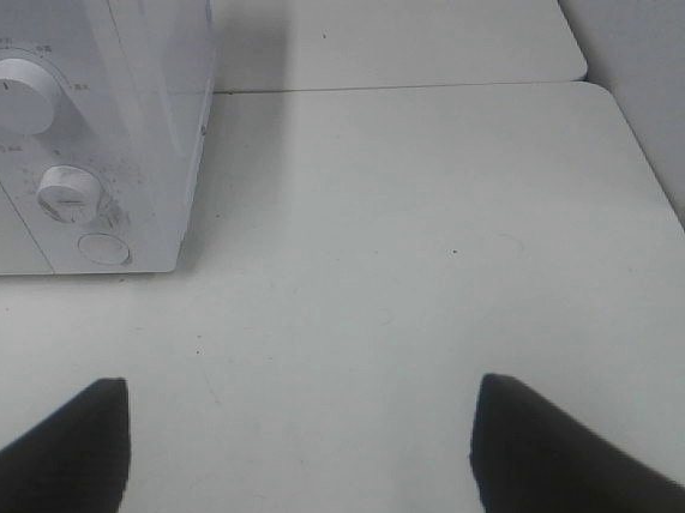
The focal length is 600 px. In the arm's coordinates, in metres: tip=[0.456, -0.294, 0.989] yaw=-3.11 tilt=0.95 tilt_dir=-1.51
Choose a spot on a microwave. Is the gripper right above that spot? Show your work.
Microwave: pixel (62, 108)
Going straight down, the gripper lands: below the image
Offset right in the image ~ -0.131 m
Offset up in the image ~ 0.219 m
Image right, in the arm's axes = (cos(yaw), sin(yaw)) = (cos(-3.11), sin(-3.11)) = (-1.000, -0.032)
Image up, in the arm's axes = (-sin(yaw), cos(yaw)) = (0.032, -1.000)
Move = offset right * image right + offset up * image up = -0.131 * (-1.000, -0.032) + 0.219 * (0.032, -1.000) = (0.138, -0.215) m
Goal = tip + move = (0.456, -0.294) + (0.138, -0.215) = (0.594, -0.509) m
Length of the move = sqrt(0.138**2 + (-0.215)**2) = 0.255 m
Lined up (within 0.02 m)? 0.255 >= 0.02, so no
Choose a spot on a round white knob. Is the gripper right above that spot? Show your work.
Round white knob: pixel (19, 90)
Going straight down, the gripper lands: below the image
Offset right in the image ~ -0.143 m
Offset up in the image ~ 0.207 m
Image right, in the arm's axes = (cos(yaw), sin(yaw)) = (cos(-3.11), sin(-3.11)) = (-1.000, -0.032)
Image up, in the arm's axes = (-sin(yaw), cos(yaw)) = (0.032, -1.000)
Move = offset right * image right + offset up * image up = -0.143 * (-1.000, -0.032) + 0.207 * (0.032, -1.000) = (0.150, -0.202) m
Goal = tip + move = (0.456, -0.294) + (0.150, -0.202) = (0.606, -0.496) m
Length of the move = sqrt(0.150**2 + (-0.202)**2) = 0.252 m
Lined up (within 0.02 m)? 0.252 >= 0.02, so no
